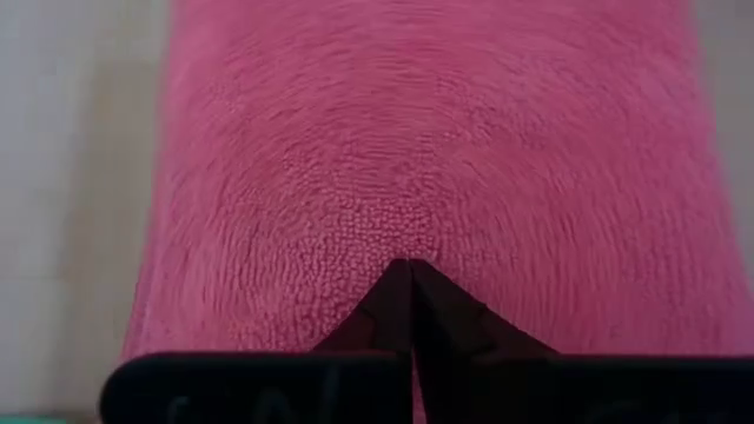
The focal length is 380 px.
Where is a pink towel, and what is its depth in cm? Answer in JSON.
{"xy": [473, 134], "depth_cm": 11.3}
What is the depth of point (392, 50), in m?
0.118
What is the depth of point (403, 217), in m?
0.110
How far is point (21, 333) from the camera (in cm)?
10.9
